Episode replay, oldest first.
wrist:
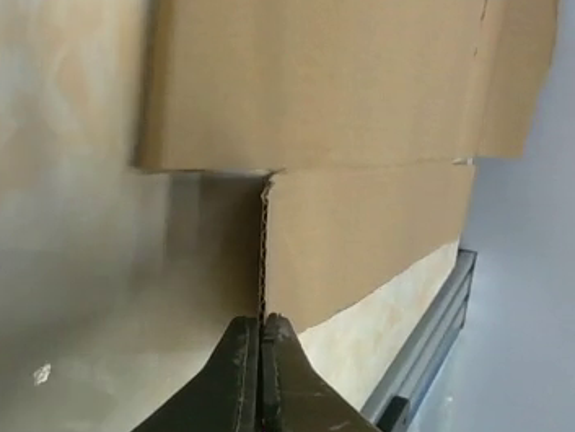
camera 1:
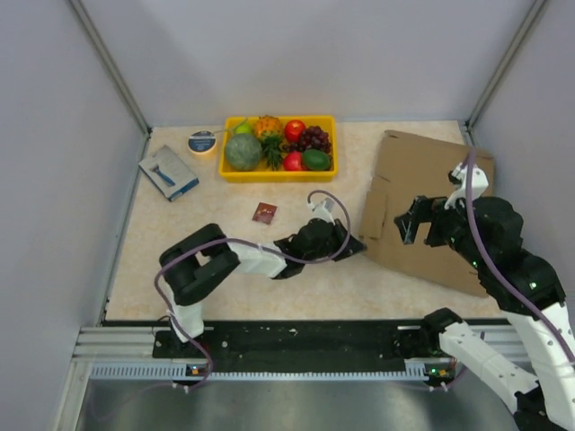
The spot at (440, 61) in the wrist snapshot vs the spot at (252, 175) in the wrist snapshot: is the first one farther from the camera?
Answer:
yes
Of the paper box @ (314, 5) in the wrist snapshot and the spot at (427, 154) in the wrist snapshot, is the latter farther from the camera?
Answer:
yes
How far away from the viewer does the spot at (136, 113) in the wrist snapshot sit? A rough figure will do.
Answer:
around 0.13 m
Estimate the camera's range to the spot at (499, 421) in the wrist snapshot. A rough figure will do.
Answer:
around 0.63 m
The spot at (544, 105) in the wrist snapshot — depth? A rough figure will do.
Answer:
around 0.51 m
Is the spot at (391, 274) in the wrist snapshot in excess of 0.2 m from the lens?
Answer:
yes
